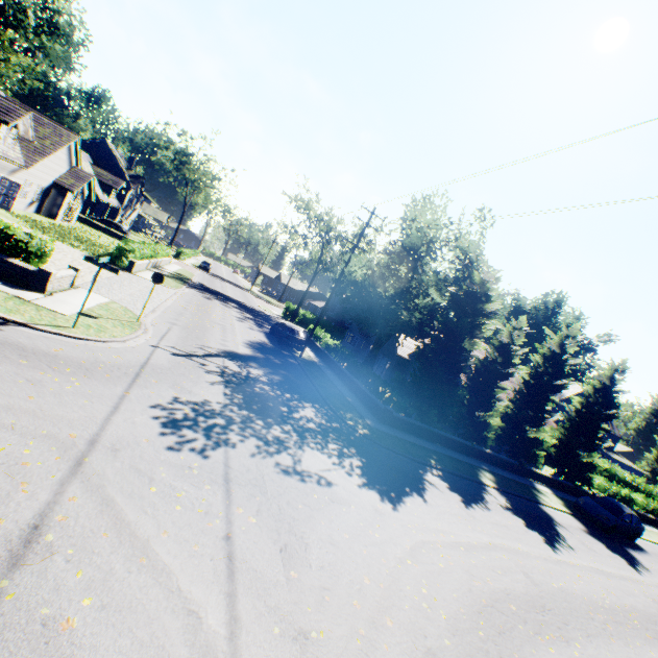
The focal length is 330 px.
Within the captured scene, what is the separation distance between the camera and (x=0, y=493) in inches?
182

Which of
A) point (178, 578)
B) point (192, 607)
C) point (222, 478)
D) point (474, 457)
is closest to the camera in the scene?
point (192, 607)

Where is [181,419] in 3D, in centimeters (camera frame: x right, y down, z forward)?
(-382, 236, 869)

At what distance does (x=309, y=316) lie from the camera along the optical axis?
4852cm

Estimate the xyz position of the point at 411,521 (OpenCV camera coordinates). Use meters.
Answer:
(2.32, 5.43, 9.36)

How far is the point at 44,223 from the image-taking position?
87.5ft

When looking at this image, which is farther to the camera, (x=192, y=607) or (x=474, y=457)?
(x=474, y=457)

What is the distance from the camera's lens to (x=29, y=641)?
335cm

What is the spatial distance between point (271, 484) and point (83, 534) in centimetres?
394

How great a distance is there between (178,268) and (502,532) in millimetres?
42045

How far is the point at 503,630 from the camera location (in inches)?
271

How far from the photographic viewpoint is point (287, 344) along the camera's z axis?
25.2 metres

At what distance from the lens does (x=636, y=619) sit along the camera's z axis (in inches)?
407

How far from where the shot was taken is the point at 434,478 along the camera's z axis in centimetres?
1384

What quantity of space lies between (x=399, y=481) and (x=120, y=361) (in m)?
9.97

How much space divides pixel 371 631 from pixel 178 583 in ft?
10.4

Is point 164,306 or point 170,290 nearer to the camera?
point 164,306

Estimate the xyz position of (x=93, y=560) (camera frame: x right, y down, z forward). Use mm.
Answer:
(-3074, 3025, 4364)

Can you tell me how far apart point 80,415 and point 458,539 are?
1030 centimetres

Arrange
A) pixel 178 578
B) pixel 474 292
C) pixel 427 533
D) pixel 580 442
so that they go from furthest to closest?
pixel 580 442, pixel 474 292, pixel 427 533, pixel 178 578

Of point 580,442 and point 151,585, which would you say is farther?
point 580,442

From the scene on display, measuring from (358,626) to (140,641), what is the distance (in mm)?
3265

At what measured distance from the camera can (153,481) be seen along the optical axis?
244 inches
